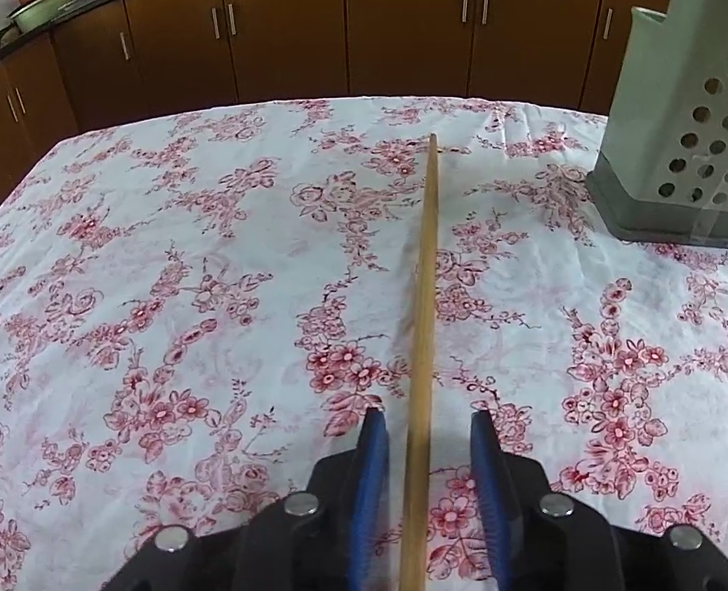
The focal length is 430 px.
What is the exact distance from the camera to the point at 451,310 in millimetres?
154

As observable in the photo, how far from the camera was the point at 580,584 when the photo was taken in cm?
5.0

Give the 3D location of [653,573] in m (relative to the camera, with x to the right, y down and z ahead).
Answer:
(0.052, 0.052, 0.054)

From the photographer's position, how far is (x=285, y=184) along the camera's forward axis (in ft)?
0.707

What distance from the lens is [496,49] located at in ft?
3.530

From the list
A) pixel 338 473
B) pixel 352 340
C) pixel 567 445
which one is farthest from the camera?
pixel 352 340

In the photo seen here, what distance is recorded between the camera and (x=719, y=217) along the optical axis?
158 millimetres

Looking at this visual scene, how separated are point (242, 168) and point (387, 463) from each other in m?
0.184

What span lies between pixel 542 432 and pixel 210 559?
0.327 ft

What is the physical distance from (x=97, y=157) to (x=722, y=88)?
0.383 metres

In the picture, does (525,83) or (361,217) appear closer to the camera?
(361,217)

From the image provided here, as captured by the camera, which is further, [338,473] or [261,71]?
[261,71]

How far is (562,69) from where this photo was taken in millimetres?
1078

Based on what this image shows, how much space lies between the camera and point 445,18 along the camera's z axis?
1.030 meters

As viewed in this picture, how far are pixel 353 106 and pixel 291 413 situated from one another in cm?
22.4

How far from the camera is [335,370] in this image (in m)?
0.140

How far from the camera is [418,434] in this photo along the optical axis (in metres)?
0.123

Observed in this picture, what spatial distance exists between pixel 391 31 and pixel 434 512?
4.179 feet

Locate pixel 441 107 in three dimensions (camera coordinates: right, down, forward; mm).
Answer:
(49, -128, 271)

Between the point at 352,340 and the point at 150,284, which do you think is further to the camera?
the point at 150,284

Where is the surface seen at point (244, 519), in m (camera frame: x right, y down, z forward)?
(-0.036, 0.062, 0.108)

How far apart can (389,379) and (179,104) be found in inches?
58.97

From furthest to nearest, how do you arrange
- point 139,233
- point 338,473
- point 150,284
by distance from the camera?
point 139,233, point 150,284, point 338,473
